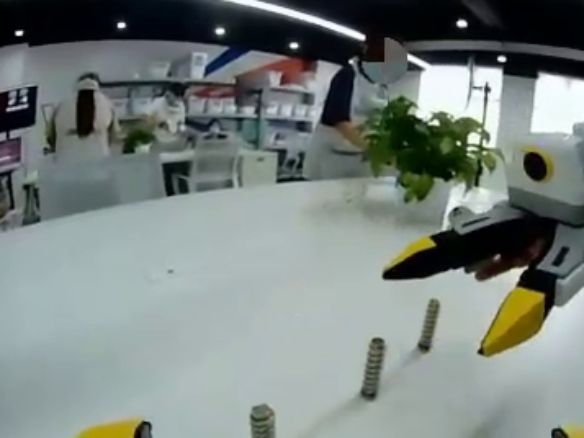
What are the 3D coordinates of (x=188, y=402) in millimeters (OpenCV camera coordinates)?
(-93, 147, 252)

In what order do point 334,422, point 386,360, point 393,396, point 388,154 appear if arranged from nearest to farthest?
1. point 334,422
2. point 393,396
3. point 386,360
4. point 388,154

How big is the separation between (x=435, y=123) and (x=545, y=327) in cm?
62.0

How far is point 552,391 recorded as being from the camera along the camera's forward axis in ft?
0.767

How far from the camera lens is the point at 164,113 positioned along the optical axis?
394.9 centimetres

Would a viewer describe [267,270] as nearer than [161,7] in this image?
Yes

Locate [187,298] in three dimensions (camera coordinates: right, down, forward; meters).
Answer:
(-0.141, 0.100, 0.437)

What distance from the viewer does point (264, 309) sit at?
1.349 feet

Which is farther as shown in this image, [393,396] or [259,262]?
[259,262]

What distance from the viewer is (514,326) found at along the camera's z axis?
0.150m

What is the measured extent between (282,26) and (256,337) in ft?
19.687

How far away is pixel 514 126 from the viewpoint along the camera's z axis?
4497mm

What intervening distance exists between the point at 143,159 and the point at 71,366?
3.091 feet

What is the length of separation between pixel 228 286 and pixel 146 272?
15.5 centimetres

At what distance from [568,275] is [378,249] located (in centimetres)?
47.9

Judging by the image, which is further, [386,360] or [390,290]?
[390,290]

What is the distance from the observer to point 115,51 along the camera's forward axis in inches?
169.96

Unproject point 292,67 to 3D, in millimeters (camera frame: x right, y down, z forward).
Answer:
(-97, -2632, 5634)

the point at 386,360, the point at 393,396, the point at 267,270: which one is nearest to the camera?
the point at 393,396

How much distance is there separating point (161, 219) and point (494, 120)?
5450 mm

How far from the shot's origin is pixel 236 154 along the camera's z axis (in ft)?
10.324

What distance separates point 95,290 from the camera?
0.450 meters

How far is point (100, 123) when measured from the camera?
201.0 centimetres
